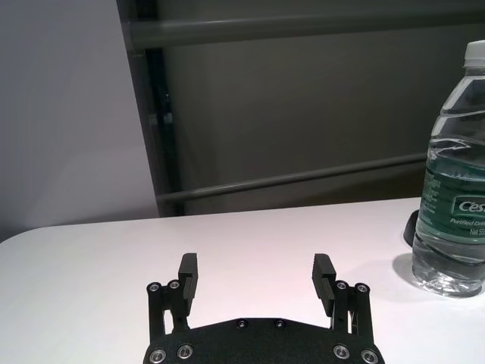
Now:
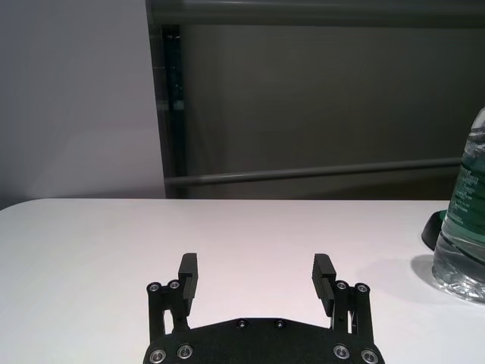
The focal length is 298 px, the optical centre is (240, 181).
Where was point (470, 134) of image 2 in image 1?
[431, 141]
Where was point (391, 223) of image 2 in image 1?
[375, 224]
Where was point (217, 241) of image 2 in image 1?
[209, 256]
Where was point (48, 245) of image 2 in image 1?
[47, 273]
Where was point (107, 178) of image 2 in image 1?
[100, 202]
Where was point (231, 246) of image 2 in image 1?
[222, 260]
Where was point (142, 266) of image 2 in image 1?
[138, 287]
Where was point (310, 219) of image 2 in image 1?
[298, 227]
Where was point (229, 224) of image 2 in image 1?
[220, 238]
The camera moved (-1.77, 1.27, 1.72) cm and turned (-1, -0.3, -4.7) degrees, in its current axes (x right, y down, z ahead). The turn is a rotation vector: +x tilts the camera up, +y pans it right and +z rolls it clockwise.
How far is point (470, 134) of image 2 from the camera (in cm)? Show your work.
Match in image 1: (431, 141)
Lens distortion: small
Corrected for the turn = (431, 141) rotated by (1, 0.3, 4.7) degrees = (436, 152)
Disparity in x = 436 - 470 = -34 px
Pixels from centre = 436 - 240 = 196 px
Depth = (focal length * move right - pixels from centre * move ahead) / disparity = (298 * (-1.77) - 196 * 1.72) / (-34) = (-527.46 - 337.12) / (-34) = -864.58 / (-34) = 25.4 cm
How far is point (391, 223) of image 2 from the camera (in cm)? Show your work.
Match in image 1: (375, 224)
Lens distortion: small
Corrected for the turn = (375, 224) rotated by (1, 0.3, 4.7) degrees = (373, 230)
Disparity in x = 373 - 391 = -18 px
Pixels from centre = 373 - 240 = 133 px
Depth = (focal length * move right - pixels from centre * move ahead) / disparity = (298 * (-1.77) - 133 * 1.72) / (-18) = (-527.46 - 228.76) / (-18) = -756.22 / (-18) = 42.0 cm
